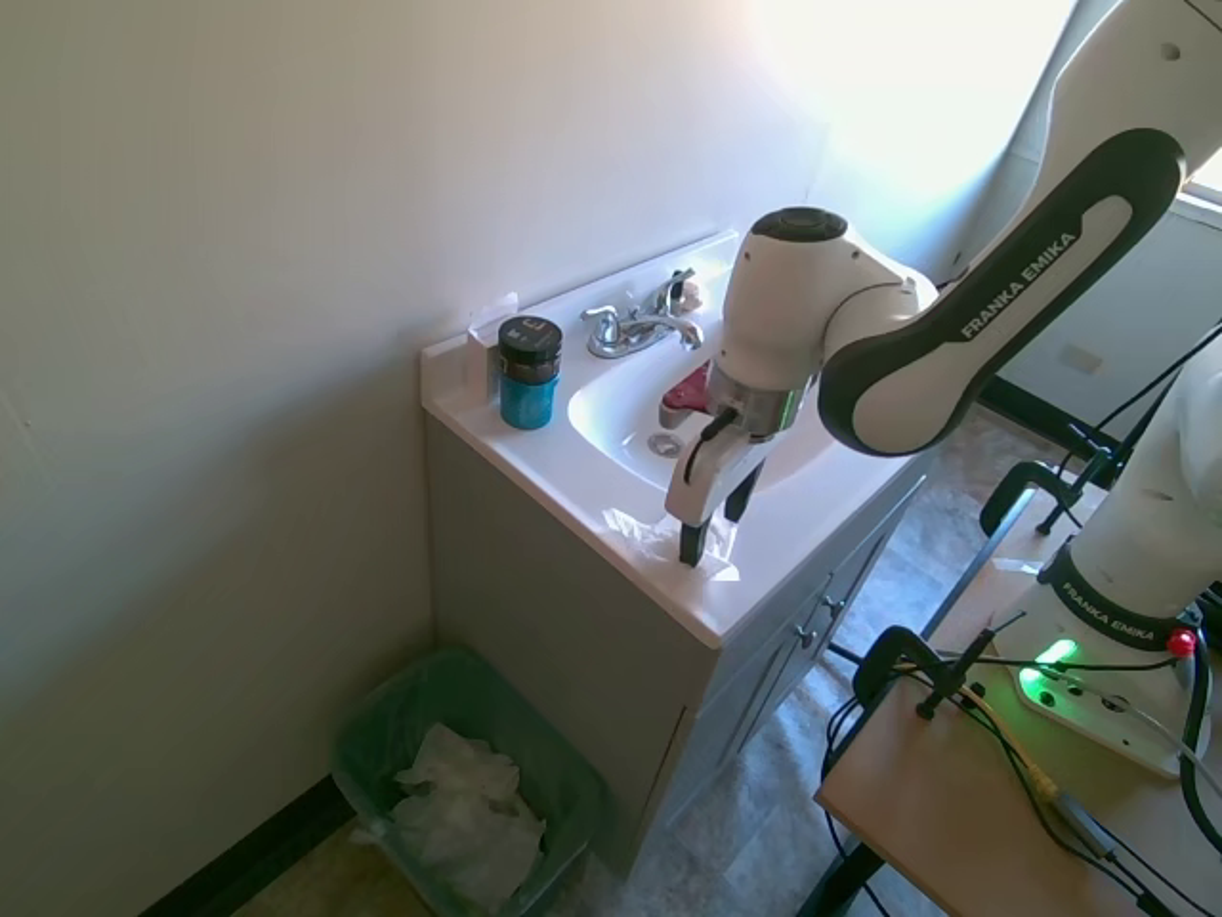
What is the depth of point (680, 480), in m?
0.645
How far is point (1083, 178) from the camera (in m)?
0.443
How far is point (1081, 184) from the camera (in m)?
0.443
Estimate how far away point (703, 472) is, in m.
0.631
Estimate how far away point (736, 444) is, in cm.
64.8
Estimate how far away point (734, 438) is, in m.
0.651
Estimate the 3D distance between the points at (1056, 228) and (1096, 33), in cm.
13.1
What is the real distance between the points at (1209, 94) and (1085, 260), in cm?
10.6
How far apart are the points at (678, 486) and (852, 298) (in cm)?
20.5
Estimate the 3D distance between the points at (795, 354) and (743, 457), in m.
0.120
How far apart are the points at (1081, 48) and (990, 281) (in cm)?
15.9
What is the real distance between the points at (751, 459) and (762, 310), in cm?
17.3
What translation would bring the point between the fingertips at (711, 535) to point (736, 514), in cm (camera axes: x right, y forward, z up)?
2.9, 1.9, 2.1
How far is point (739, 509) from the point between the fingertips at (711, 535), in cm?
4.4
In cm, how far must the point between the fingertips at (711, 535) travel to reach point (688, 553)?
5.2
